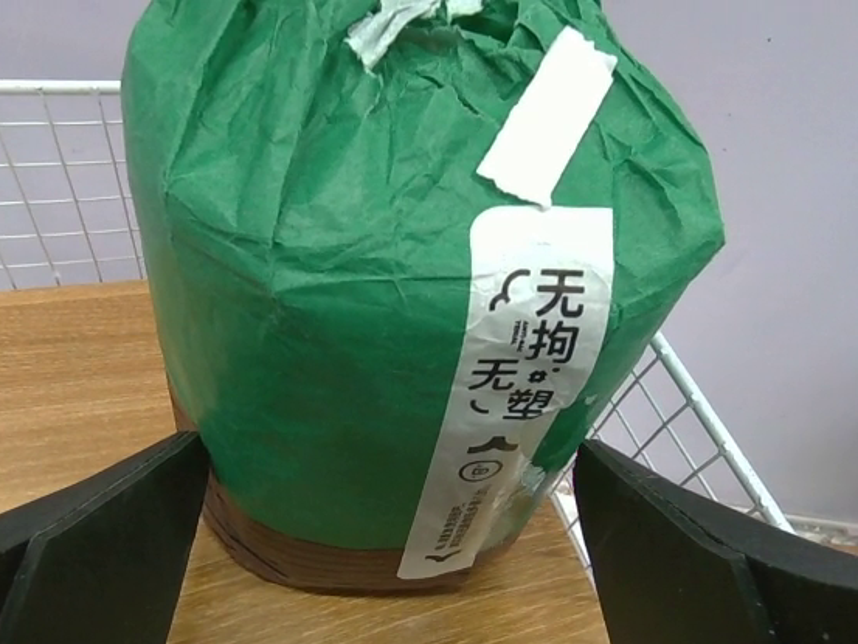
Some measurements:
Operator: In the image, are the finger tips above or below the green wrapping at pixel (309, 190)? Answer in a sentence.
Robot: In the image, the finger tips are below the green wrapping at pixel (309, 190).
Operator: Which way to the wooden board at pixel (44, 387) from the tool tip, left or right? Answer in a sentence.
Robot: I'm going with left.
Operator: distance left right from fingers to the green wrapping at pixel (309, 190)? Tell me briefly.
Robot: 0.3 inches left.
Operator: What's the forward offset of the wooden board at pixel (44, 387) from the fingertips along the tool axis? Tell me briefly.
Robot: Approximately 1.2 inches.
